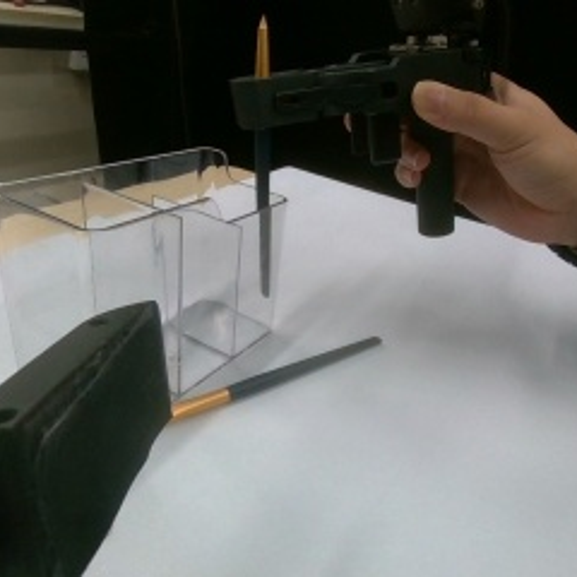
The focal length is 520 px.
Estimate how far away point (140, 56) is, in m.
1.283
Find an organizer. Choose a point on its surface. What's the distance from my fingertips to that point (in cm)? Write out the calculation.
Where the fingertips would meet: at (396, 323), depth ≈ 11.4 cm
Organizer: at (123, 234), depth ≈ 18.8 cm
Ahead = object depth − fingertip depth = 18.8 − 11.4 = 7.4 cm
Right of the fingertips ≈ -9.2 cm
Down from the fingertips ≈ -2.7 cm
Straight-line distance = √(ahead² + right² + down²) = √(7.4² + (-9.2)² + (-2.7)²) = 12.1 cm
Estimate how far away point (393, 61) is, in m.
0.262
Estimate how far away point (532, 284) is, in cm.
45.3
